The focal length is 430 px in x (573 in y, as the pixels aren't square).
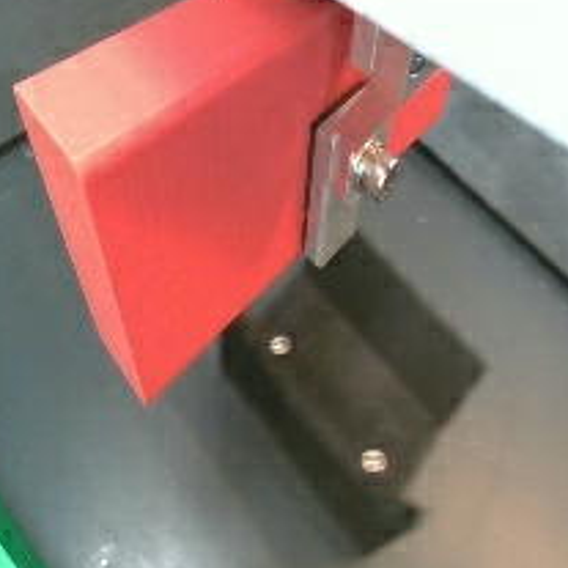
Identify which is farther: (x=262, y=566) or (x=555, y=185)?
(x=555, y=185)

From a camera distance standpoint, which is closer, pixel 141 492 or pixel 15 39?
pixel 141 492

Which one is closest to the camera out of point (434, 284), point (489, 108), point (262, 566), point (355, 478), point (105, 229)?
point (105, 229)

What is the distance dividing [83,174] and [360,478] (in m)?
0.17

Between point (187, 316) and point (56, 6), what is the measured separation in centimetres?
30.3

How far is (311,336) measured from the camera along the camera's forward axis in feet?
0.93

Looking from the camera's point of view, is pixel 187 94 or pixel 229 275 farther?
pixel 229 275

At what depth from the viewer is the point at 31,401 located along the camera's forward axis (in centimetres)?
24.7

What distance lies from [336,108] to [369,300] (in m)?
0.16

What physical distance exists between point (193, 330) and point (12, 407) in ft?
0.60

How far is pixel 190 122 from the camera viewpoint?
91 mm

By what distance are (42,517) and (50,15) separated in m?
0.27

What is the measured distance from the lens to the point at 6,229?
0.29 m

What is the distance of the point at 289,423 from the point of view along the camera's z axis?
227 millimetres

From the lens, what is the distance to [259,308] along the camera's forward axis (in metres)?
0.29

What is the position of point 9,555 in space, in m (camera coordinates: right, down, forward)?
(-0.117, 0.087, 0.176)

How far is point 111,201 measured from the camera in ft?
0.28

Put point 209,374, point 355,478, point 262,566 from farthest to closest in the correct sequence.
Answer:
1. point 209,374
2. point 262,566
3. point 355,478

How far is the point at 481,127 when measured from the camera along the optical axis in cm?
35.1

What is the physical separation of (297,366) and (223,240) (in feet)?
0.54

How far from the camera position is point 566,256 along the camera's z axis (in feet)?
1.08

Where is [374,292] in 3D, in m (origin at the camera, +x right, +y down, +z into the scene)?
(0.058, 0.004, 0.281)

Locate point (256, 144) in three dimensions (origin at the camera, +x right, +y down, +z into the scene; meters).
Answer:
(-0.007, -0.027, 0.111)
